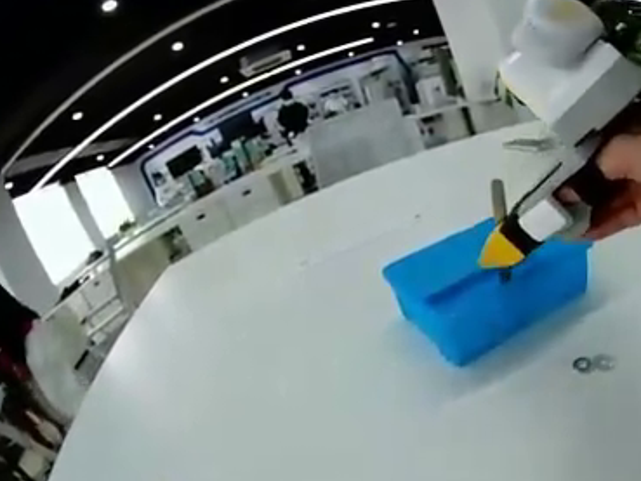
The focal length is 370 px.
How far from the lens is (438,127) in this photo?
3.976 m

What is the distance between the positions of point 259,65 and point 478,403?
5.747 meters

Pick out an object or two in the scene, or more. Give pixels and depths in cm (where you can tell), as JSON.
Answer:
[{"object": "washers", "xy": [594, 363], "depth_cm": 20.2}, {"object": "container", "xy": [476, 304]}]

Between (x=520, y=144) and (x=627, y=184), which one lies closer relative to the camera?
(x=627, y=184)

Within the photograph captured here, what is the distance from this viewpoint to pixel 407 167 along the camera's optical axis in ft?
3.199

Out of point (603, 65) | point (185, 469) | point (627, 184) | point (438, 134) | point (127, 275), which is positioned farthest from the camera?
point (438, 134)

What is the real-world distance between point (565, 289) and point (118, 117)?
5342 millimetres

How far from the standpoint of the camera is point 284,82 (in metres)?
5.179

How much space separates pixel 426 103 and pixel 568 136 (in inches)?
139.72

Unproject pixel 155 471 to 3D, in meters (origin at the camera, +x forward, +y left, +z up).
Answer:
(0.298, 0.184, -0.222)

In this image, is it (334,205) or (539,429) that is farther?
(334,205)

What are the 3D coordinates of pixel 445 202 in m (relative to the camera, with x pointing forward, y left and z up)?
(0.623, -0.217, 0.073)

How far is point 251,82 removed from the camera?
5.194m

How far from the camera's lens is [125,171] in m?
5.416

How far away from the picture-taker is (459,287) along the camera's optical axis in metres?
0.354

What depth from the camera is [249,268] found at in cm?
72.6

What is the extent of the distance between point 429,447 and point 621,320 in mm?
195

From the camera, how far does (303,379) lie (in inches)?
13.33
